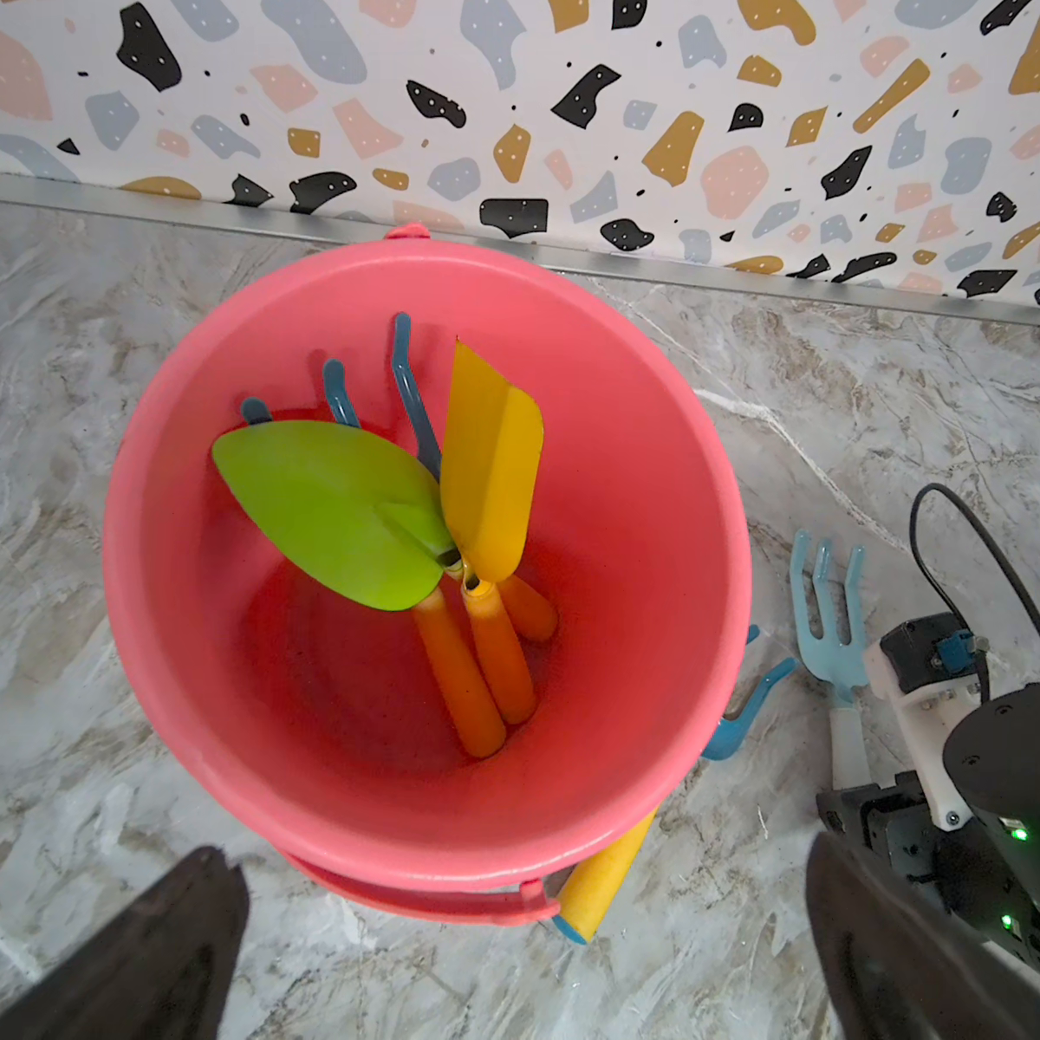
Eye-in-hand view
Ignore everything else; how wide is the pink bucket?
A. 5 cm
B. 13 cm
C. 20 cm
D. 8 cm
-> C
How far apart, point to point, are the yellow shovel seen at (492, 467) and the green spade seen at (334, 512)?
A. 6 cm
B. 13 cm
C. 28 cm
-> A
how far is it the pink bucket seen at (711, 503) to the dark-blue rake seen at (412, 387)
A. 14 cm
B. 7 cm
C. 4 cm
-> A
